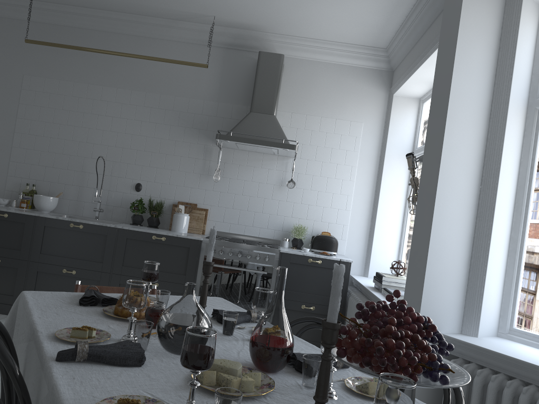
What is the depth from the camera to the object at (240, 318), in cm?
221.5
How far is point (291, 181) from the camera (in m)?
5.130
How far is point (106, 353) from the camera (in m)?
1.397
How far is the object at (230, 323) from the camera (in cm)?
194.4
